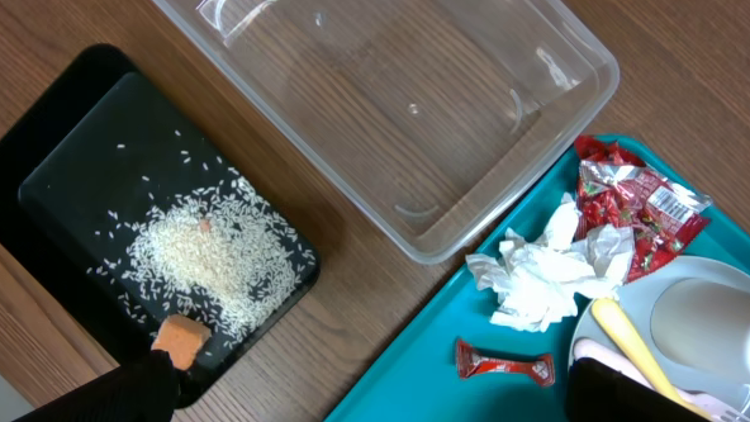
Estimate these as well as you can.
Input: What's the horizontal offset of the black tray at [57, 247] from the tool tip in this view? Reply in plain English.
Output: Maybe 290 mm to the left.
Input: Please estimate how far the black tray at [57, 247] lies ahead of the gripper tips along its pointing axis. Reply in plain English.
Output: Approximately 258 mm.
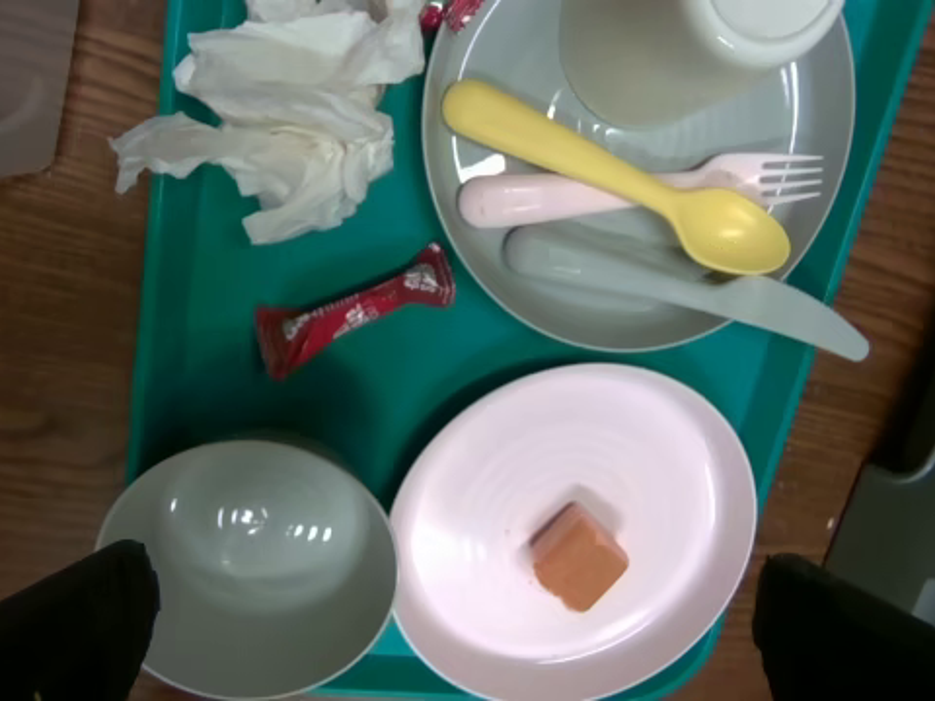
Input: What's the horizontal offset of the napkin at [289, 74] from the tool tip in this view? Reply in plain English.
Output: Maybe 55 mm to the left.
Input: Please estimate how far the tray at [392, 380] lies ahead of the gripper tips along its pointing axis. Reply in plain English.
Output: Approximately 183 mm.
